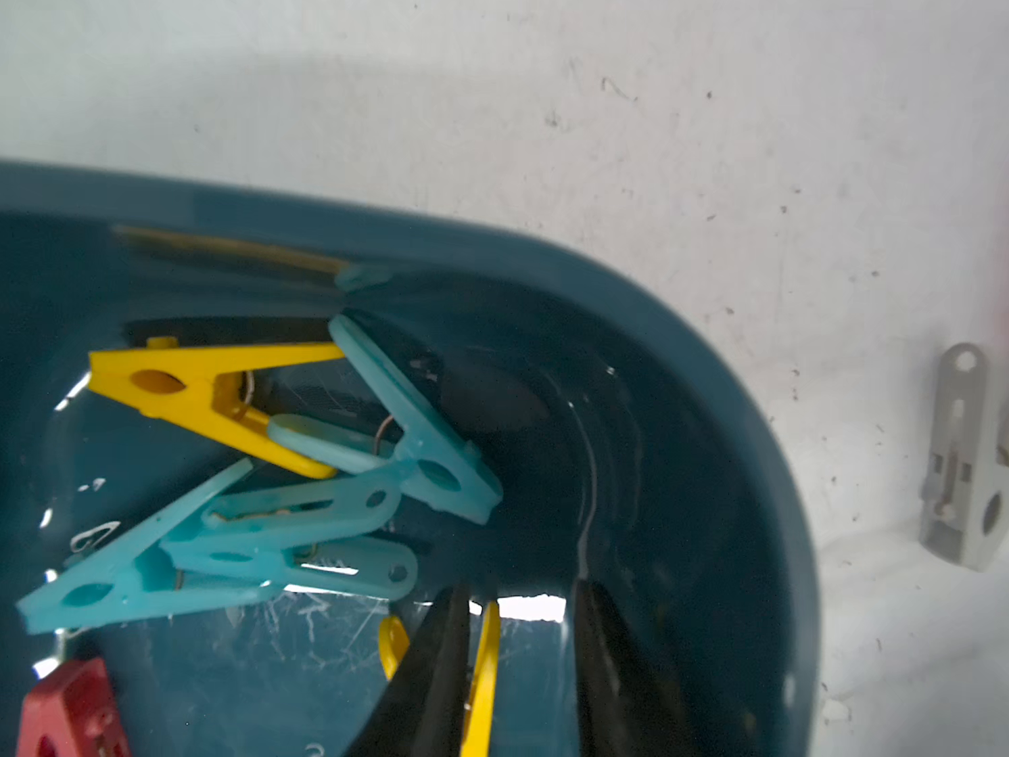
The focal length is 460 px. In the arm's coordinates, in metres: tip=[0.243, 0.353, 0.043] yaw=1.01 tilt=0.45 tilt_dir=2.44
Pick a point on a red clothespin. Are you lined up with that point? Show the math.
Red clothespin: pixel (68, 710)
Spot straight below the gripper: (524, 555)
Error right in the image ≈ -0.108 m
Error up in the image ≈ -0.030 m
Image right, in the arm's axes = (cos(yaw), sin(yaw)) = (cos(1.01), sin(1.01)) = (0.532, 0.847)
Image up, in the arm's axes = (-sin(yaw), cos(yaw)) = (-0.847, 0.532)
Move = error right * image right + error up * image up = -0.108 * (0.532, 0.847) + (-0.030) * (-0.847, 0.532) = (-0.032, -0.107) m
Goal = tip + move = (0.243, 0.353) + (-0.032, -0.107) = (0.211, 0.246) m
Distance to move = sqrt((-0.032)^2 + (-0.107)^2) = 0.112 m
Lined up (within 0.02 m)? 0.112 >= 0.02, so no
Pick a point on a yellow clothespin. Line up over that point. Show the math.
Yellow clothespin: pixel (176, 383)
Spot straight below the gripper: (524, 555)
Error right in the image ≈ -0.080 m
Error up in the image ≈ 0.043 m
Image right, in the arm's axes = (cos(yaw), sin(yaw)) = (cos(1.01), sin(1.01)) = (0.532, 0.847)
Image up, in the arm's axes = (-sin(yaw), cos(yaw)) = (-0.847, 0.532)
Move = error right * image right + error up * image up = -0.080 * (0.532, 0.847) + 0.043 * (-0.847, 0.532) = (-0.079, -0.045) m
Goal = tip + move = (0.243, 0.353) + (-0.079, -0.045) = (0.164, 0.308) m
Distance to move = sqrt((-0.079)^2 + (-0.045)^2) = 0.091 m
Lined up to begin with (within 0.02 m)? 0.091 >= 0.02, so no
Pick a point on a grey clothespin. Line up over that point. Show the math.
Grey clothespin: pixel (988, 459)
Spot straight below the gripper: (524, 555)
Error right in the image ≈ 0.123 m
Error up in the image ≈ 0.024 m
Image right, in the arm's axes = (cos(yaw), sin(yaw)) = (cos(1.01), sin(1.01)) = (0.532, 0.847)
Image up, in the arm's axes = (-sin(yaw), cos(yaw)) = (-0.847, 0.532)
Move = error right * image right + error up * image up = 0.123 * (0.532, 0.847) + 0.024 * (-0.847, 0.532) = (0.045, 0.117) m
Goal = tip + move = (0.243, 0.353) + (0.045, 0.117) = (0.288, 0.470) m
Distance to move = sqrt(0.045^2 + 0.117^2) = 0.125 m
Lined up to begin with (within 0.02 m)? 0.125 >= 0.02, so no
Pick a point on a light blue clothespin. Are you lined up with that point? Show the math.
Light blue clothespin: pixel (127, 583)
Spot straight below the gripper: (524, 555)
Error right in the image ≈ -0.093 m
Error up in the image ≈ -0.001 m
Image right, in the arm's axes = (cos(yaw), sin(yaw)) = (cos(1.01), sin(1.01)) = (0.532, 0.847)
Image up, in the arm's axes = (-sin(yaw), cos(yaw)) = (-0.847, 0.532)
Move = error right * image right + error up * image up = -0.093 * (0.532, 0.847) + (-0.001) * (-0.847, 0.532) = (-0.049, -0.079) m
Goal = tip + move = (0.243, 0.353) + (-0.049, -0.079) = (0.194, 0.274) m
Distance to move = sqrt((-0.049)^2 + (-0.079)^2) = 0.093 m
Lined up (within 0.02 m)? 0.093 >= 0.02, so no
